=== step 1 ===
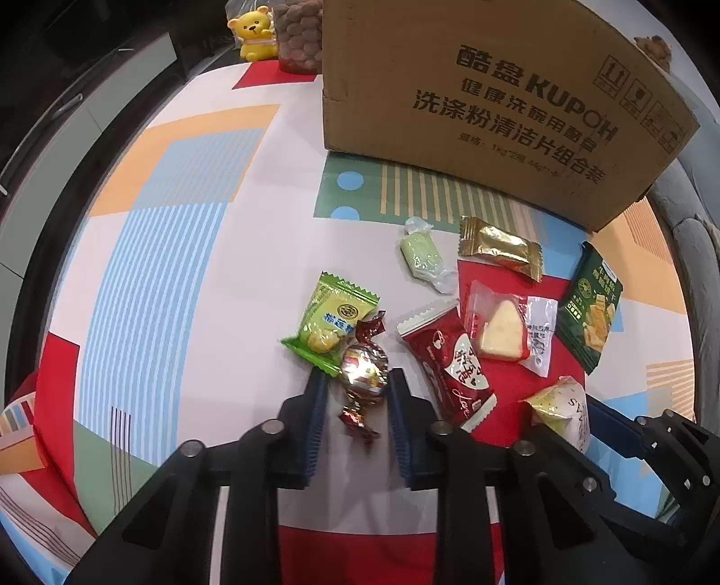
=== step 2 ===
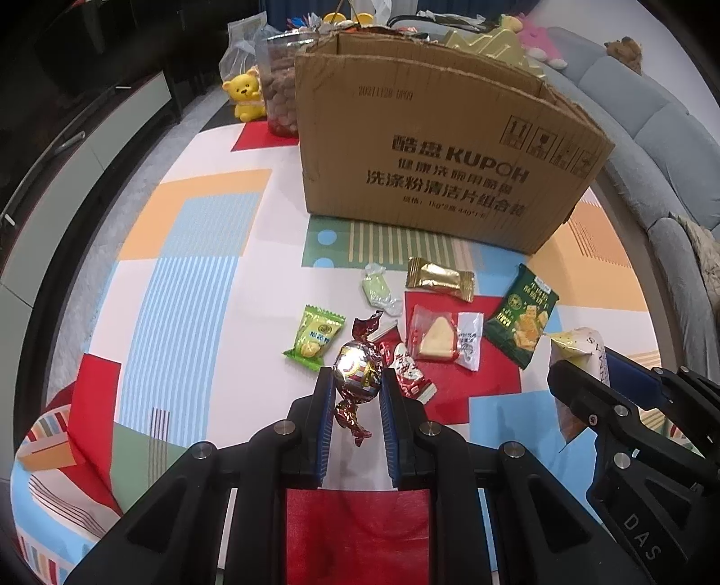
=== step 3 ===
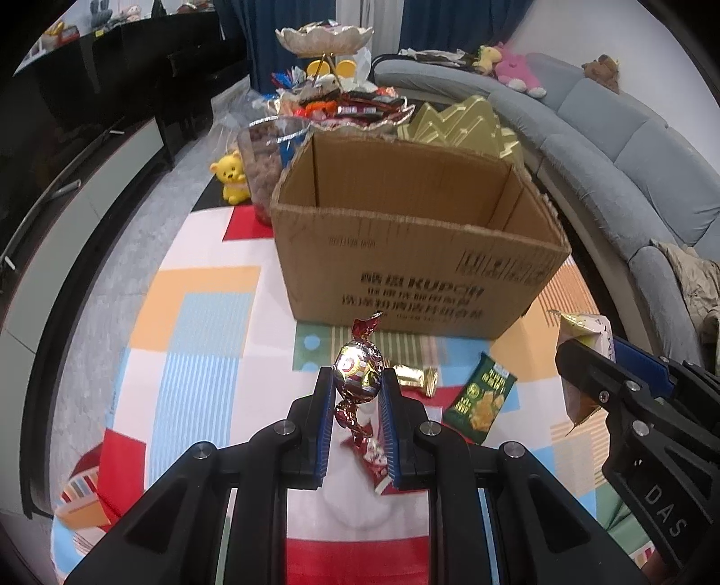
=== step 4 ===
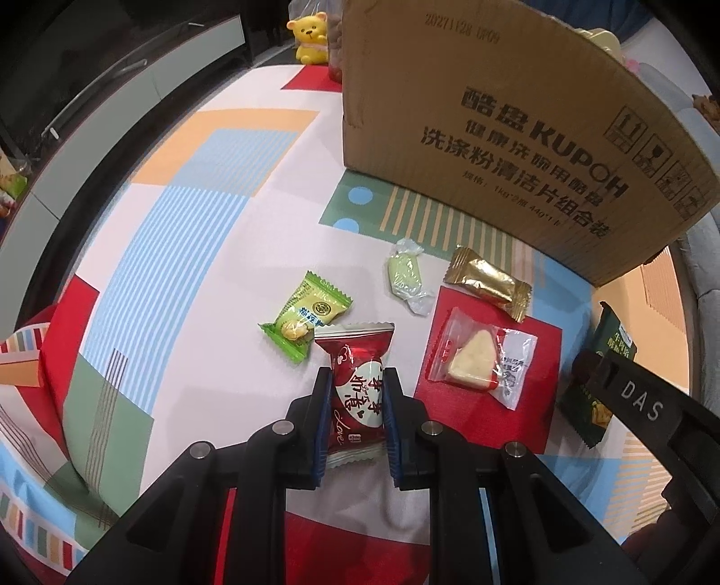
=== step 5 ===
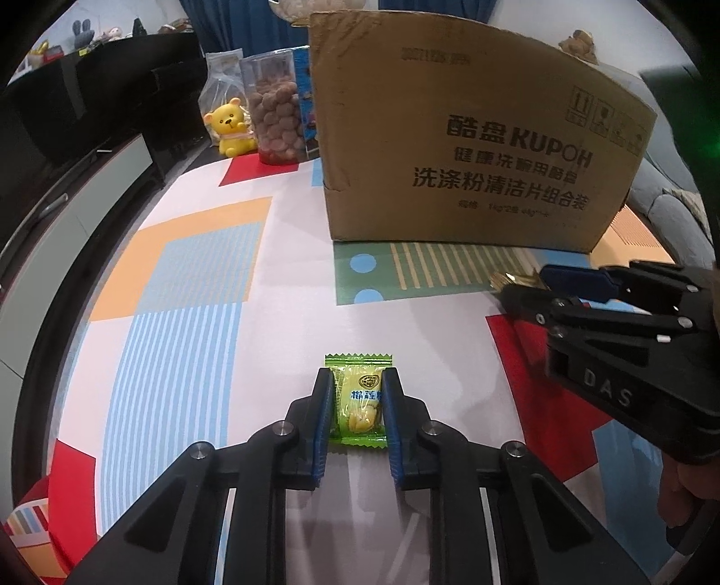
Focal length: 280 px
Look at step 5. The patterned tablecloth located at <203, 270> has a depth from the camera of 19 centimeters.
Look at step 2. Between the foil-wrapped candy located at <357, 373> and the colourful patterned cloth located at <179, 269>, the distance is 21 centimeters.
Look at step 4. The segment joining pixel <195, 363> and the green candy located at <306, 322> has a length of 8 centimeters.
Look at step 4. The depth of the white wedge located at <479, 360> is 14 centimeters.
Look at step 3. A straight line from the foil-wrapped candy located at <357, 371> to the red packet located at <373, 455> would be 14 centimeters long.
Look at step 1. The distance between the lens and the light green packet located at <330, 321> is 12 centimeters.
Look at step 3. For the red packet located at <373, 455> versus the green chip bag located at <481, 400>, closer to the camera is the red packet.
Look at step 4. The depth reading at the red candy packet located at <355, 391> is 11 centimeters.
